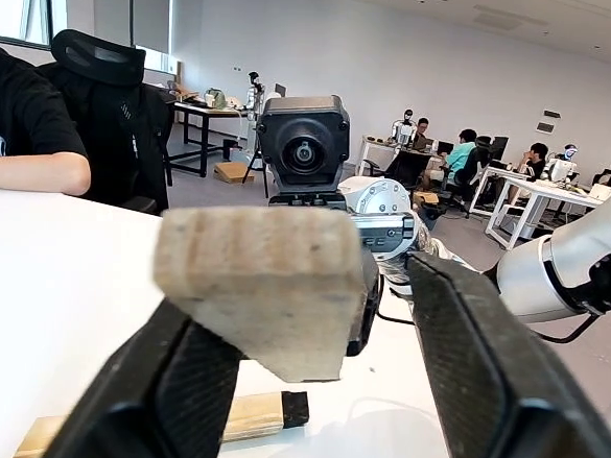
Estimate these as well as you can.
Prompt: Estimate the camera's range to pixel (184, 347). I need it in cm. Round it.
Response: 6 centimeters

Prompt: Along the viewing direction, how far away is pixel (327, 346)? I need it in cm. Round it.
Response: 9 centimeters

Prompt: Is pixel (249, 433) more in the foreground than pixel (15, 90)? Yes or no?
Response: Yes

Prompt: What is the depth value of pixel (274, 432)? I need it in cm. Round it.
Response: 31 centimeters

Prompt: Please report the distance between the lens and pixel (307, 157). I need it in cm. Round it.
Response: 18 centimeters

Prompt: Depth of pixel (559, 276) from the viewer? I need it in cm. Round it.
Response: 28 centimeters

